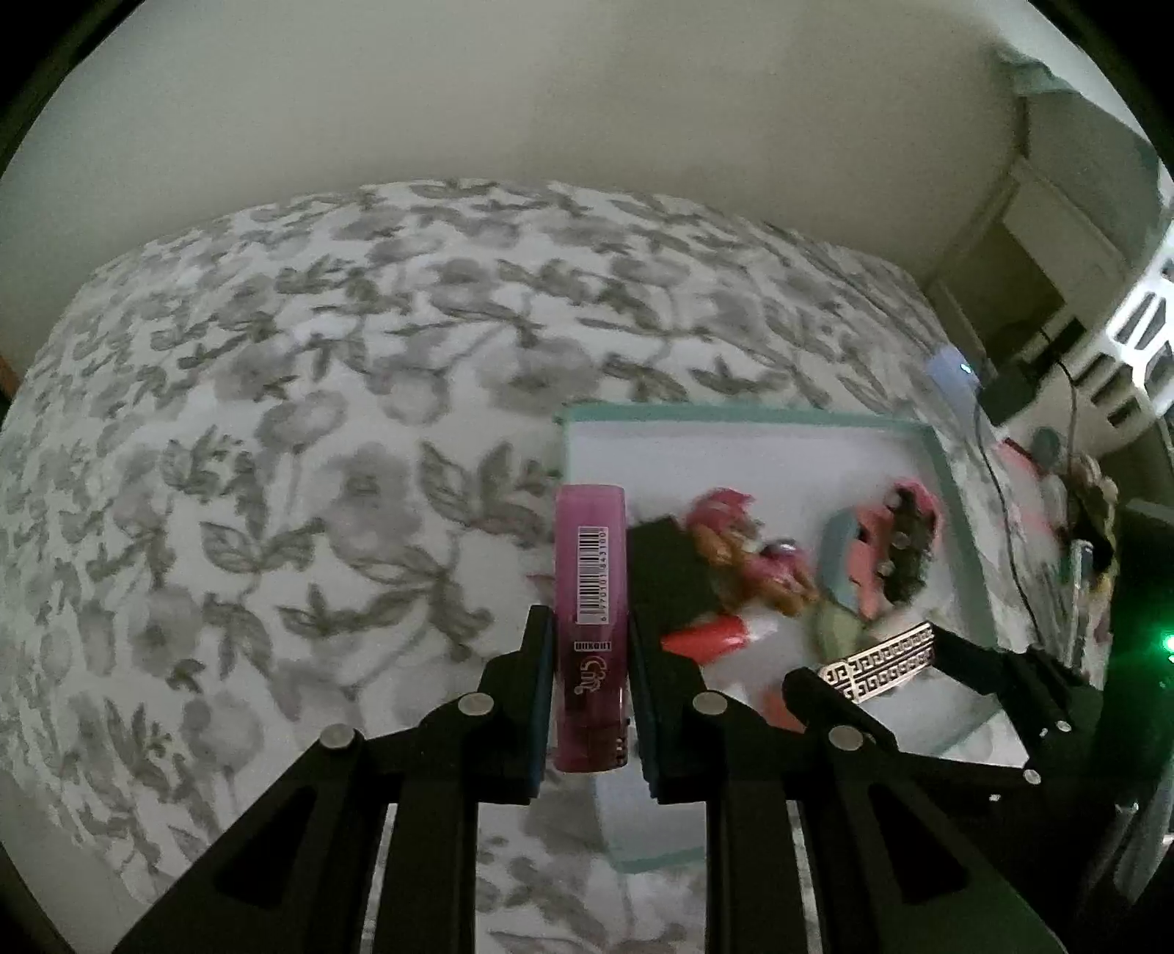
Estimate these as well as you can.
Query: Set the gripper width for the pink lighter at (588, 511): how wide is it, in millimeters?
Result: 18 millimeters
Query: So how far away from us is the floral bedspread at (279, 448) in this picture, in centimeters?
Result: 23.4 centimeters
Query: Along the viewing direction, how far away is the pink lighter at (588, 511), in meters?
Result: 0.122 meters
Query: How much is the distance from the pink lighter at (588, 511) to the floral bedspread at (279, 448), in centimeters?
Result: 22.6 centimeters
